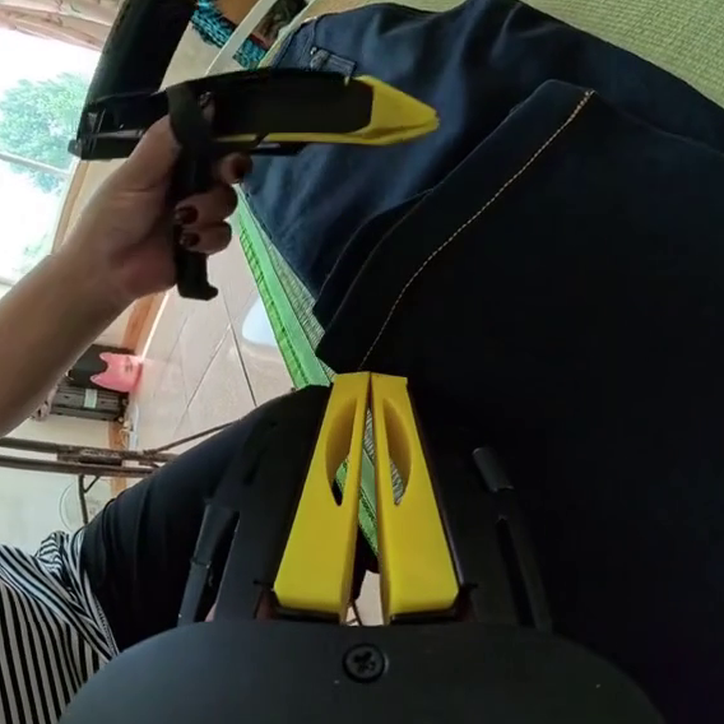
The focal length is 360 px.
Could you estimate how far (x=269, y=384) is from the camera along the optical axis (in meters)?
1.654

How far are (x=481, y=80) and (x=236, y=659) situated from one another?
0.358 meters

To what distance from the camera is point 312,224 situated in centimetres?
34.5

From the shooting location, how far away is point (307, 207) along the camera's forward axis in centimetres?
36.4

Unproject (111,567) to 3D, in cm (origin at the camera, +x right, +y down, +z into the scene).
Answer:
(-26.4, 20.8, 28.7)

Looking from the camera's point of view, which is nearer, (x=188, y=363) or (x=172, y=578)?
(x=172, y=578)

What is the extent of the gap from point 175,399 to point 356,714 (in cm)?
290.8

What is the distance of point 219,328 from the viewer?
2.183 metres

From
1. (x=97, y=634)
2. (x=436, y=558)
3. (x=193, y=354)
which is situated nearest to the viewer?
(x=436, y=558)

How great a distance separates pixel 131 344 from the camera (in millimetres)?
3711

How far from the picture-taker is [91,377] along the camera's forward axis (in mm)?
3440

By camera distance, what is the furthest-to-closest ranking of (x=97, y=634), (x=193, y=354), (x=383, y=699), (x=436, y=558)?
(x=193, y=354) → (x=97, y=634) → (x=436, y=558) → (x=383, y=699)

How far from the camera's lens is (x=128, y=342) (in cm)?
367.4

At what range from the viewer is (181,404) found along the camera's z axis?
242.3 cm

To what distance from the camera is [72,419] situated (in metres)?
3.616

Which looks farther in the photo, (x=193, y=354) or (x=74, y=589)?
(x=193, y=354)

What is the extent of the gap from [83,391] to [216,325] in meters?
2.805

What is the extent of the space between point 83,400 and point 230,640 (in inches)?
193.27

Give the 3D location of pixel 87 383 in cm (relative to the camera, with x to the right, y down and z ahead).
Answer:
(-321.7, 19.1, 354.6)

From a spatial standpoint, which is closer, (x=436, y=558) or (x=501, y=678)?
(x=501, y=678)

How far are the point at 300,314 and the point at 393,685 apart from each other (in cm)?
31.2

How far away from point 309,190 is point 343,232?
0.109 metres

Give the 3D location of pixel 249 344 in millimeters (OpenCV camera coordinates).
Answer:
(-597, -94, 1867)
